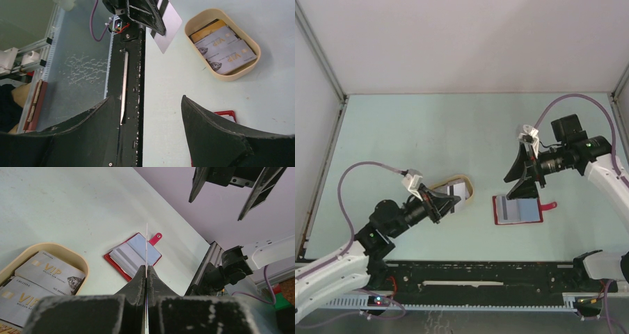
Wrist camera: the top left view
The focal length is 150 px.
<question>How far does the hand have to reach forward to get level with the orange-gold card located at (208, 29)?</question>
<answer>around 270 millimeters</answer>
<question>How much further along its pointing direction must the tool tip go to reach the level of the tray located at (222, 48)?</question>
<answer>around 199 millimeters</answer>
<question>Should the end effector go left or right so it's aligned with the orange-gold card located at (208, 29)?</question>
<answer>right</answer>
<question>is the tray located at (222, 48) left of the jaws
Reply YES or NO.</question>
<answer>NO</answer>
